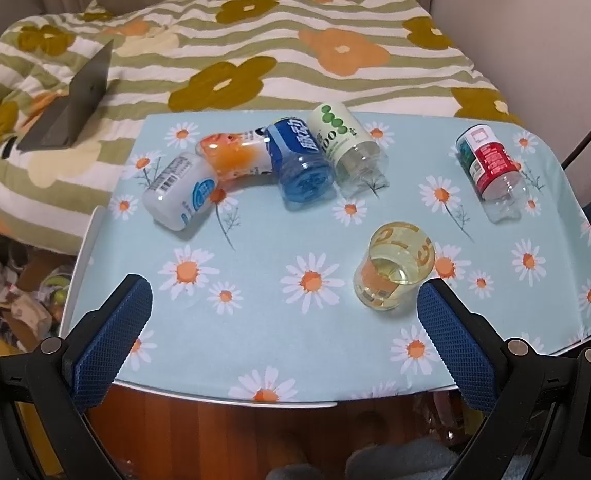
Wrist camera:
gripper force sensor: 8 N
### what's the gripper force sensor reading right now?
the gripper force sensor reads 8 N.

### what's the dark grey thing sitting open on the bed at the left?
an open laptop

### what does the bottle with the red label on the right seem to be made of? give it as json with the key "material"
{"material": "plastic"}

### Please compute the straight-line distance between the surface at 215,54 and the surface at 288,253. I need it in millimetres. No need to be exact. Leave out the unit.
816

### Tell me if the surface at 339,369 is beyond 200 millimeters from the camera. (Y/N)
Y.

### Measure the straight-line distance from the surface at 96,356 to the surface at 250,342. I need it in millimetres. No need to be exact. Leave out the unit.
235

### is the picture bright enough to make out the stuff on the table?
yes, the scene is bright enough to see the things on the table clearly.

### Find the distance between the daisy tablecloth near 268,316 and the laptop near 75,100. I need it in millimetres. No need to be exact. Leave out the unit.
707

